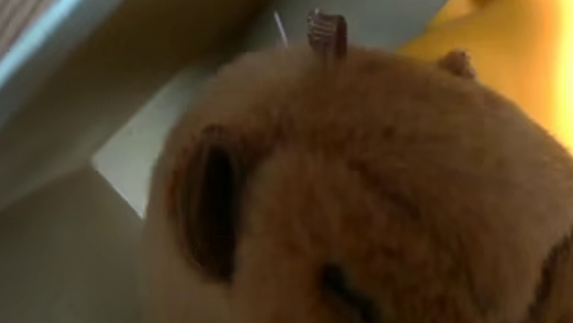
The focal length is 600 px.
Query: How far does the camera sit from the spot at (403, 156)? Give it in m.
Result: 0.075 metres.
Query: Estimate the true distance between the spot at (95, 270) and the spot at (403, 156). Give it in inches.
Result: 4.9 inches.
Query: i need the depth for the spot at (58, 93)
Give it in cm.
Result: 11.5 centimetres.
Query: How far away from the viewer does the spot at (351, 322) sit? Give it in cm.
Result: 7.2 centimetres.
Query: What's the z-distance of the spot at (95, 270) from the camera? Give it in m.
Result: 0.176 metres.
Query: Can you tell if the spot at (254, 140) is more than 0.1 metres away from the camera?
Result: No.
